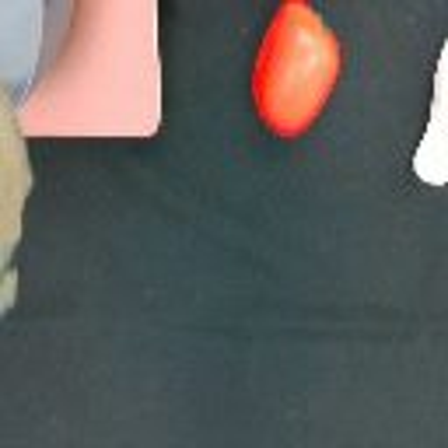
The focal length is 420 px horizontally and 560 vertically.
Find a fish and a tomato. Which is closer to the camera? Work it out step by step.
Fish: pixel (435, 145), depth ≈ 32.3 cm
Tomato: pixel (295, 68), depth ≈ 28.0 cm
Comparison: 28.0 < 32.3
Answer: tomato
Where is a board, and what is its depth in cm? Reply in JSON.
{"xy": [103, 78], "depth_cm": 27.9}
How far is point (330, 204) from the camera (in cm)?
34.6
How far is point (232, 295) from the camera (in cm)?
36.8
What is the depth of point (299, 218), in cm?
34.9
